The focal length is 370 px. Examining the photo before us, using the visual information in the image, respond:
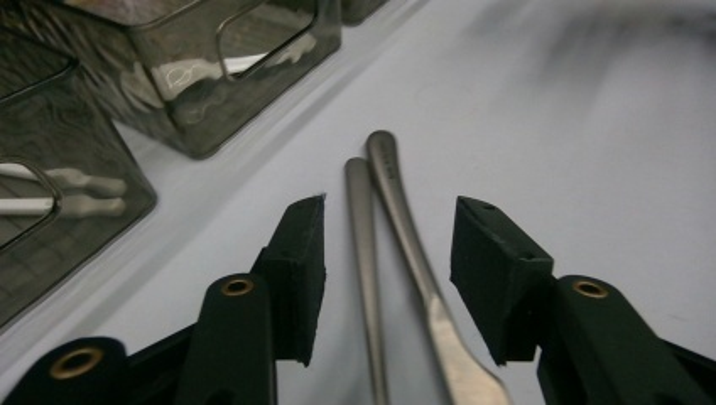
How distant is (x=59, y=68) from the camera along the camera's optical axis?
14.5 cm

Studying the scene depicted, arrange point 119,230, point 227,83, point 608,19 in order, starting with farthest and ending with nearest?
point 608,19 → point 227,83 → point 119,230

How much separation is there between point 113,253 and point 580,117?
0.271 m

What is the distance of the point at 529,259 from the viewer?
72 millimetres

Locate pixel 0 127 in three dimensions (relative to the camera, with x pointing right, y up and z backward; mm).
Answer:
(-120, 25, -122)

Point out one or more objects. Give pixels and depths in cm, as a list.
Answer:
- steel knife (414,253): 16.4 cm

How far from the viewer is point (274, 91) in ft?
0.766

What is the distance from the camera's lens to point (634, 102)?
0.772 ft

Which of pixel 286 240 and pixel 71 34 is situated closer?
pixel 286 240

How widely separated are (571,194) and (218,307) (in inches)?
7.34

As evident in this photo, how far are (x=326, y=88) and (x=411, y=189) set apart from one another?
4.00 inches

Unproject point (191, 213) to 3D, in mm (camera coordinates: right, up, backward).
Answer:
(-84, -5, -185)

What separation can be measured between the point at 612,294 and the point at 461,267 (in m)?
0.037

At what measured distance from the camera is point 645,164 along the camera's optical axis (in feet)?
0.663

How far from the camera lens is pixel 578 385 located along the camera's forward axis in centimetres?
6.2

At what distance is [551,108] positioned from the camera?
0.761 feet

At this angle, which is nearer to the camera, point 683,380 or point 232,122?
point 683,380

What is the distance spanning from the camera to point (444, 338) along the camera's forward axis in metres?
0.145
